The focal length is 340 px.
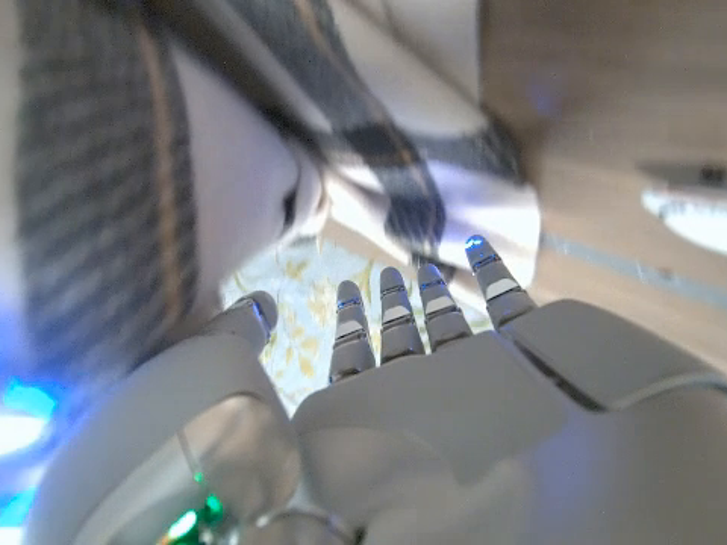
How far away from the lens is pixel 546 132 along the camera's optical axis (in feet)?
0.48

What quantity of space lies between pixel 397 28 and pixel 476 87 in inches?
1.53

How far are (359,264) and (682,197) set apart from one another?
0.47 m

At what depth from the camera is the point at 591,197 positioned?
16.5 cm

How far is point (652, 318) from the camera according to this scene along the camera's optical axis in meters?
0.24

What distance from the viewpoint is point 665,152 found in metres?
0.12

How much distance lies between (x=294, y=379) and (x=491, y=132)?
0.48 m

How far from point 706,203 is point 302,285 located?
532 millimetres

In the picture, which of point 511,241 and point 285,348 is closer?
point 511,241

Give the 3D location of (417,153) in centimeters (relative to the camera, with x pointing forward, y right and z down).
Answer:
(17.1, 2.7, -5.5)

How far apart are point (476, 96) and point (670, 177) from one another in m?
0.08

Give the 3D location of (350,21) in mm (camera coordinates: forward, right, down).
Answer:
(133, -5, -89)

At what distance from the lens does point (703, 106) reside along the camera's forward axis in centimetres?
10.6

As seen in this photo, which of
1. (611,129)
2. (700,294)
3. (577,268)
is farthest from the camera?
(577,268)

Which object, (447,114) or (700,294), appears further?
(700,294)

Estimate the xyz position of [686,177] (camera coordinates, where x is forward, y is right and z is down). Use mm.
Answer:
(128, 121, -32)

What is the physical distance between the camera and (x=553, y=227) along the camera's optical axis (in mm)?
202

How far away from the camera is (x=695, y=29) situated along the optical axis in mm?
91

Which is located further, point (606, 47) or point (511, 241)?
point (511, 241)

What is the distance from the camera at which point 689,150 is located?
0.12m

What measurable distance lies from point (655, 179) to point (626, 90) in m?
0.04

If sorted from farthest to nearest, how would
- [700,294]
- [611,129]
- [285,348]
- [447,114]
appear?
1. [285,348]
2. [700,294]
3. [447,114]
4. [611,129]

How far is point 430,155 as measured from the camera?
169 millimetres
